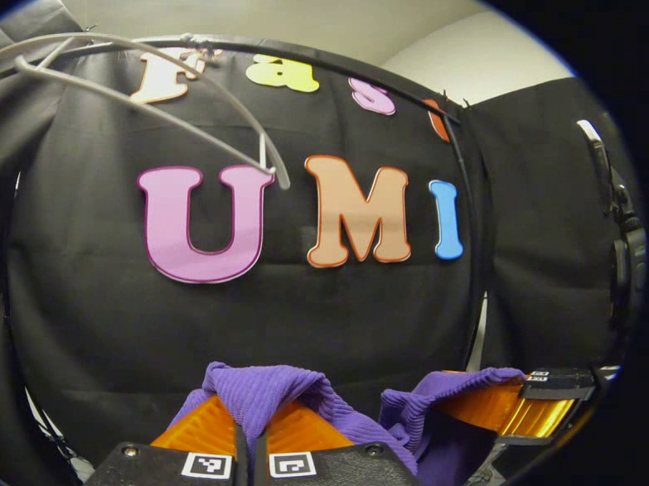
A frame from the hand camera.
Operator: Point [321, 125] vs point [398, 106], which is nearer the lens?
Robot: point [321, 125]
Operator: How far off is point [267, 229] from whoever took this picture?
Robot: 0.569 meters
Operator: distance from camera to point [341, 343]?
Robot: 0.606 meters
